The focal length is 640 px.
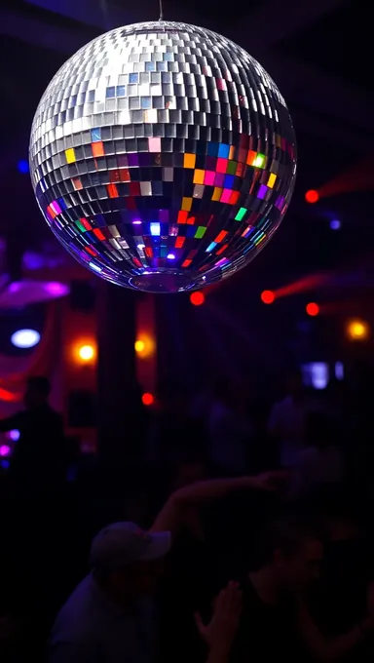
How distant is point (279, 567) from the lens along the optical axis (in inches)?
83.3

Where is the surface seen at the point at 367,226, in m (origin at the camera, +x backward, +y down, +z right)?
(-6.14, -1.01, 1.73)

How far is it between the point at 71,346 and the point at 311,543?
11.6ft

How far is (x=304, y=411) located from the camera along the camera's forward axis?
370cm

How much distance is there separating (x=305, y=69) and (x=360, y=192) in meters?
2.66

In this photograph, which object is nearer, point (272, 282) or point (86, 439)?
point (86, 439)

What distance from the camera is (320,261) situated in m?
5.96

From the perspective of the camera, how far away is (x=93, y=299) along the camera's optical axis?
4379mm

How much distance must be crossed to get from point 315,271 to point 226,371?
165cm

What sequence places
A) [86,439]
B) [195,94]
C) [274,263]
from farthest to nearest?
[274,263] → [86,439] → [195,94]

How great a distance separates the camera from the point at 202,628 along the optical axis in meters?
2.10

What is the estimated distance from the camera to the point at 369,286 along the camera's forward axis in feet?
25.3

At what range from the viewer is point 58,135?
76 cm

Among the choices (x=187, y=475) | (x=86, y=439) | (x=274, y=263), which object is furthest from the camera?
(x=274, y=263)

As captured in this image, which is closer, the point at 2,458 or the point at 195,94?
the point at 195,94

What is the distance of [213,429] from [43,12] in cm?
228

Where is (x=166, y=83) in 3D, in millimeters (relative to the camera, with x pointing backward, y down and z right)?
(-716, -278, -23)

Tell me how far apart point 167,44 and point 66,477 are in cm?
252

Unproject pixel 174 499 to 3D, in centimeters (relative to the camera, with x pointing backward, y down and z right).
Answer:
(-256, 67, -5)

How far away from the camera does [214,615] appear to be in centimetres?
210

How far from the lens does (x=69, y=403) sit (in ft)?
13.8

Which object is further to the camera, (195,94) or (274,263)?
(274,263)

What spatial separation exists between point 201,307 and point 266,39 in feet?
16.7
